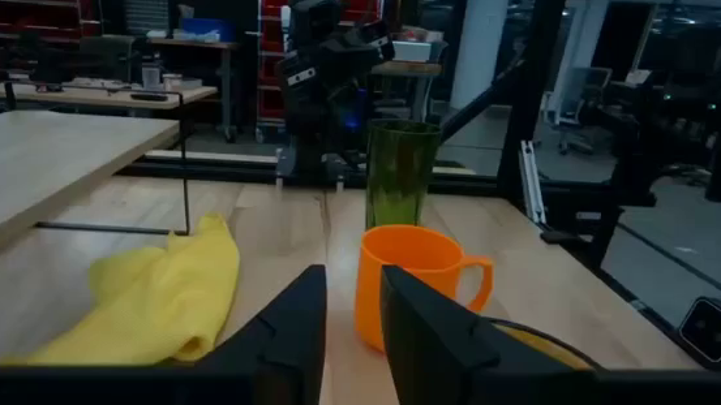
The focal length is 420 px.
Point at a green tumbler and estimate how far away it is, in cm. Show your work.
Pixel: (404, 141)
Endpoints: (366, 173), (430, 176)
Size in the image = √((430 − 366)² + (176 − 173)²) = 64 px
Physical size ≈ 7.7 cm
Distance = focal length × physical size / size in the image = 420 × 7.7 / 64 = 50.5 cm
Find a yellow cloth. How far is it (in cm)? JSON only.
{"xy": [164, 289], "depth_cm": 37.1}
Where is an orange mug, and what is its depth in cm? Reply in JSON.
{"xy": [404, 245], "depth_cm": 39.4}
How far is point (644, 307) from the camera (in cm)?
45.9
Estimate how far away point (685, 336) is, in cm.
38.7
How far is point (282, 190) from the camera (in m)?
0.744
